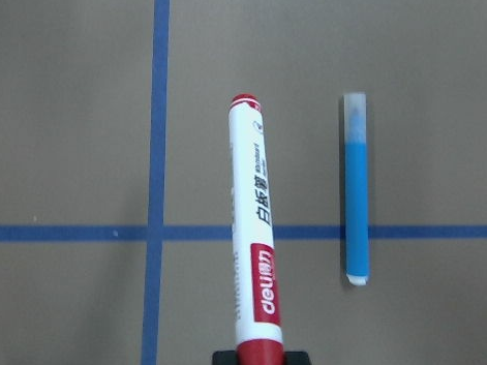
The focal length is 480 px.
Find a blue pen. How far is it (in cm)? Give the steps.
Pixel: (357, 254)
Edge pixels: (354, 93), (357, 284)
Size in the image = √((357 - 354)² + (284 - 93)²) = 191 px
True size ≈ 13.5 cm
Depth = focal length · true size / size in the image = 480 · 13.5 / 191 = 33.9 cm
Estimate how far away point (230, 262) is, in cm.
32.6
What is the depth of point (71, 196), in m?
0.30
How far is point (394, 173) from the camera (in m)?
0.36
